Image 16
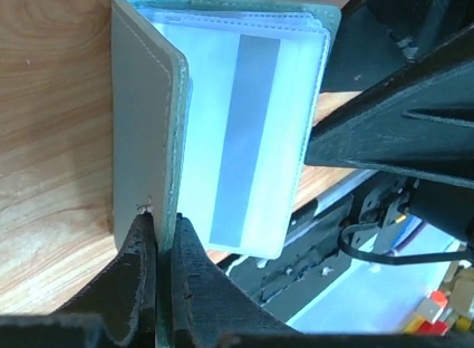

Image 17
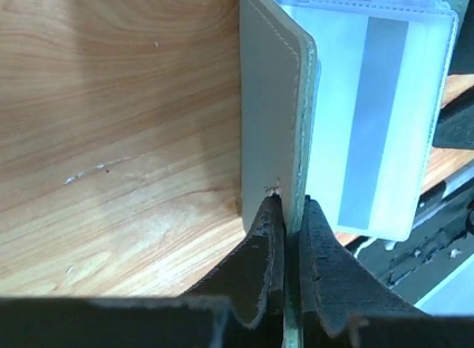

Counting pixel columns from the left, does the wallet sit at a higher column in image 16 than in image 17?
no

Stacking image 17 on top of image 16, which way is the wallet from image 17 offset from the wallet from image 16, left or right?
right

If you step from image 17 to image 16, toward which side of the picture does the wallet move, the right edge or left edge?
left edge

